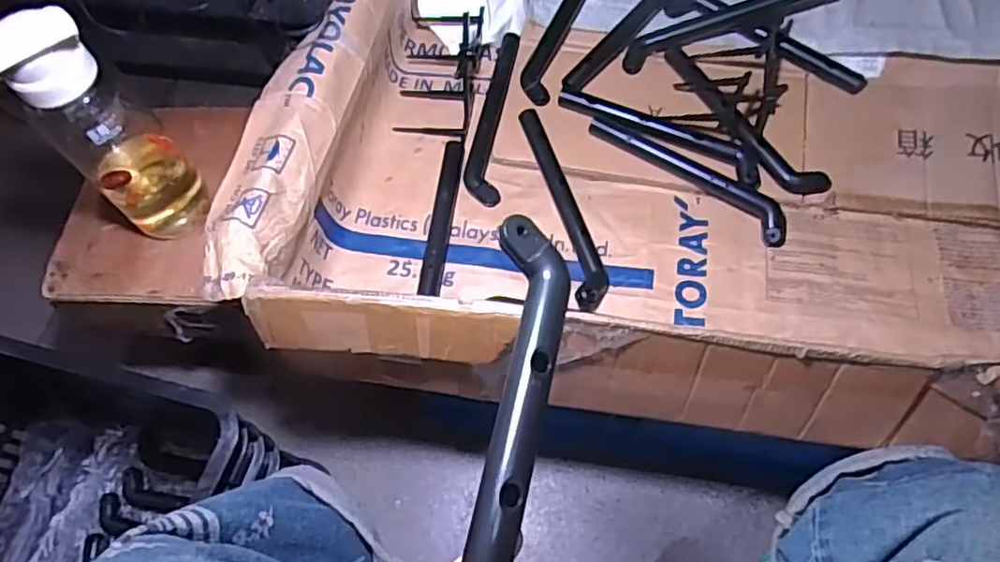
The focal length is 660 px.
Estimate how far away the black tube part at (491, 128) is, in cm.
79.2
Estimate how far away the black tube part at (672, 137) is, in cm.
75.7
